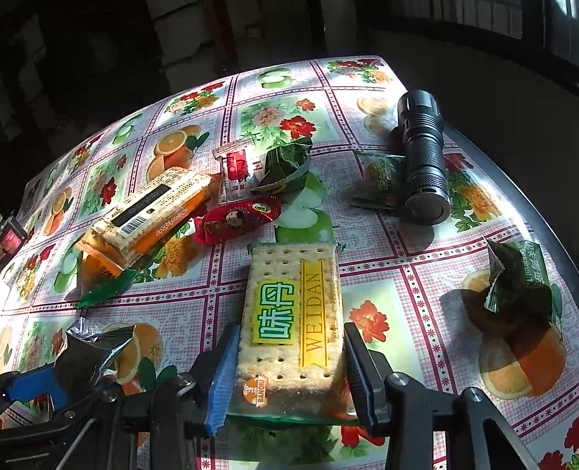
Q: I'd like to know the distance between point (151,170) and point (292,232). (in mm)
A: Roughly 196 millimeters.
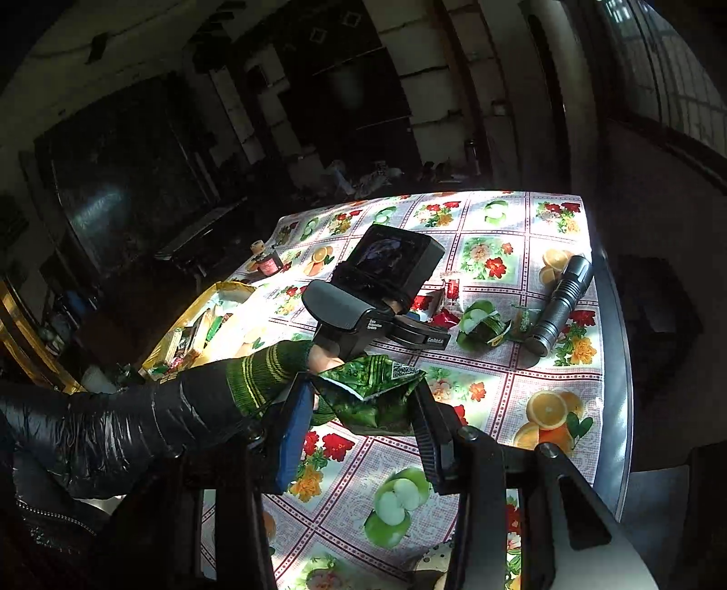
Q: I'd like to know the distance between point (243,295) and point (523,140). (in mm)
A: Roughly 2125 millimeters.
